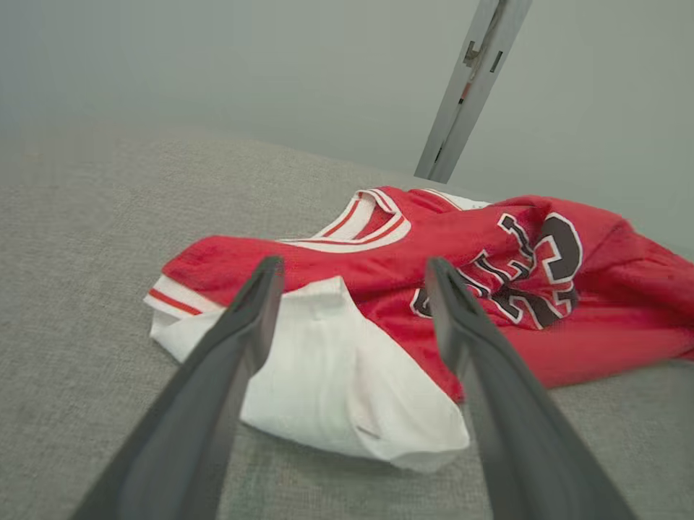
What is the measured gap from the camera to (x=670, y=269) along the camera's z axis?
0.751ft

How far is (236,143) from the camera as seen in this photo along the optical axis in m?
0.38

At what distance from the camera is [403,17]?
1.803ft

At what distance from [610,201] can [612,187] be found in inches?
1.36

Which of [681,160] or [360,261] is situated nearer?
[360,261]

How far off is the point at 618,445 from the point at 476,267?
128mm

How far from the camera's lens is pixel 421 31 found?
1.843 feet

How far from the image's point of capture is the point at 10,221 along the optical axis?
21.8 centimetres

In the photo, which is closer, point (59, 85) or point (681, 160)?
point (59, 85)

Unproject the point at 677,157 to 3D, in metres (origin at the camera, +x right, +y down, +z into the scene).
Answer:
(0.686, -0.212, 0.696)

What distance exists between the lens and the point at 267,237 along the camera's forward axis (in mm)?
257

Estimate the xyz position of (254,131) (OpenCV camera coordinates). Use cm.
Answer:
(-17.8, -25.1, 66.6)

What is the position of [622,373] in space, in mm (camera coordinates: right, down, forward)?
(188, 77, 236)

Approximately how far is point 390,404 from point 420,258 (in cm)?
9.6

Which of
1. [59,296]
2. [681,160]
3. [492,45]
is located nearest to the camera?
[59,296]

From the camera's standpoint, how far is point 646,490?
182 mm

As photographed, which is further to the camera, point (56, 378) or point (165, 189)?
point (165, 189)

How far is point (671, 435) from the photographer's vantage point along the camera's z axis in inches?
8.22

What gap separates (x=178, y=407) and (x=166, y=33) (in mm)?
698

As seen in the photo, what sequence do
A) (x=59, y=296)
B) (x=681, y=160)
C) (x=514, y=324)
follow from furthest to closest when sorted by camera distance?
(x=681, y=160) > (x=514, y=324) > (x=59, y=296)

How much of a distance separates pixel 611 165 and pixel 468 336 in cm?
84.6

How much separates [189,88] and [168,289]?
22.26 inches

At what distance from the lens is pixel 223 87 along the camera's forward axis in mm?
614
